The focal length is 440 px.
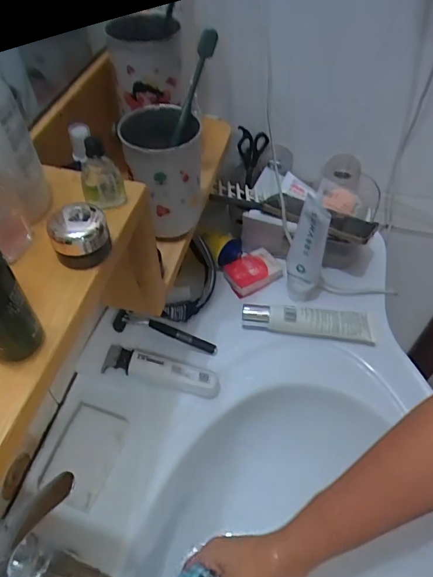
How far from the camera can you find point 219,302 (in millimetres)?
645

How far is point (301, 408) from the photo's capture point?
0.574 meters

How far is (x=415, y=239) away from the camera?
0.764 m

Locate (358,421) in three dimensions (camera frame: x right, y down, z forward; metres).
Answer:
(0.184, 0.172, 0.566)

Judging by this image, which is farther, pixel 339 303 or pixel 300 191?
pixel 300 191

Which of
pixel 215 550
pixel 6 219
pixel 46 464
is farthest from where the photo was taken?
pixel 46 464

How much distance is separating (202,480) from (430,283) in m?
0.567

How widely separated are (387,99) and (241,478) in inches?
26.56

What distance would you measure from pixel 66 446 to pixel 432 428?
1.229 ft

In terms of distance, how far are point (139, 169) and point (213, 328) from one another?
277 millimetres

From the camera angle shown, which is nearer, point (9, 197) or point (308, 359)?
point (9, 197)

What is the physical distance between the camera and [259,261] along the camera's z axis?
0.663 metres

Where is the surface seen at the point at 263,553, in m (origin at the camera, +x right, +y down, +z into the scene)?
(0.043, 0.243, 0.402)

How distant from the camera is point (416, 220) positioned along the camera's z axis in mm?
742

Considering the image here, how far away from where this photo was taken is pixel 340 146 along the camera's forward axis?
2.996ft

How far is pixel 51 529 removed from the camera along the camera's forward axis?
447 millimetres

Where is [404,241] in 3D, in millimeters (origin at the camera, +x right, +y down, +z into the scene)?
(330, -83, 770)

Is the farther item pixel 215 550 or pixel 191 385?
pixel 191 385

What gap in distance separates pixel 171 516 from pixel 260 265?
0.355m

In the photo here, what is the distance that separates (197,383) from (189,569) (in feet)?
0.640

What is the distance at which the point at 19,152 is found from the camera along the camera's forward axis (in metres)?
0.261

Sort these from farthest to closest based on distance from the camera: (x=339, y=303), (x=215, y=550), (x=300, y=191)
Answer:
1. (x=300, y=191)
2. (x=339, y=303)
3. (x=215, y=550)

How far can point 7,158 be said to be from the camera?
0.834 ft
